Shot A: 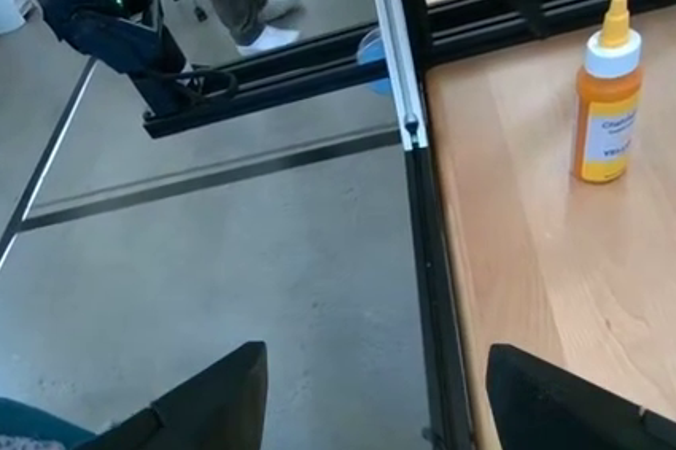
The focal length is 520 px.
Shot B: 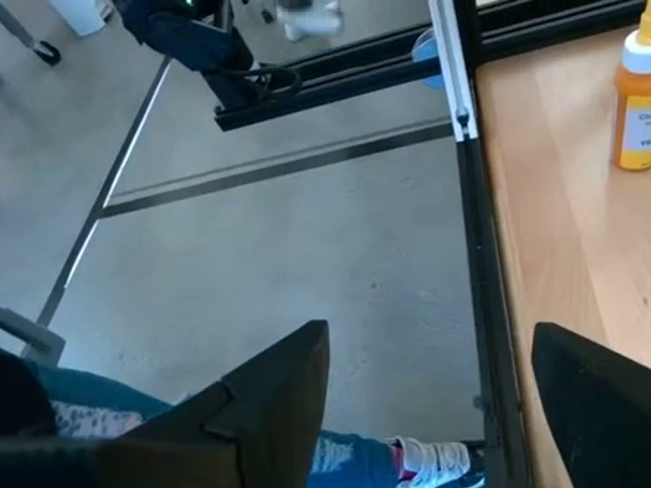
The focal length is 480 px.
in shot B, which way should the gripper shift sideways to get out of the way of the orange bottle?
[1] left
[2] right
[1]

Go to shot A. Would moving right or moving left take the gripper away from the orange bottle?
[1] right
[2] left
[2]

